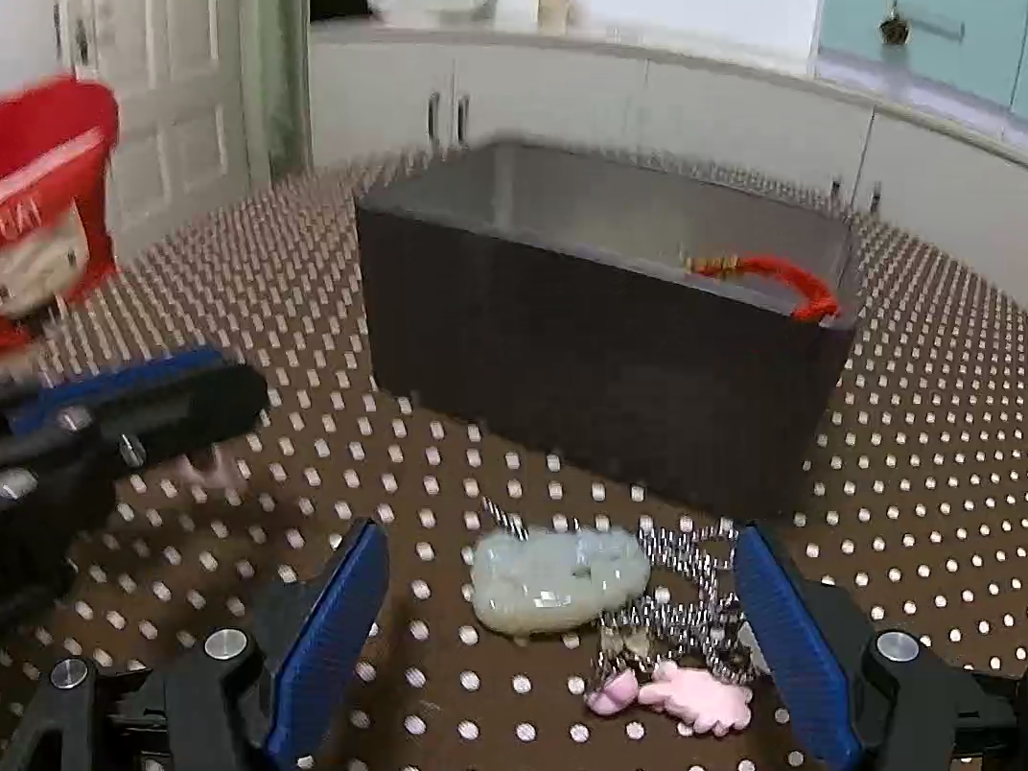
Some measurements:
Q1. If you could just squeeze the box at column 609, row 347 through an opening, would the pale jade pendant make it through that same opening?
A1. yes

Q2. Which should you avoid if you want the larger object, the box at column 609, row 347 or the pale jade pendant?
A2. the pale jade pendant

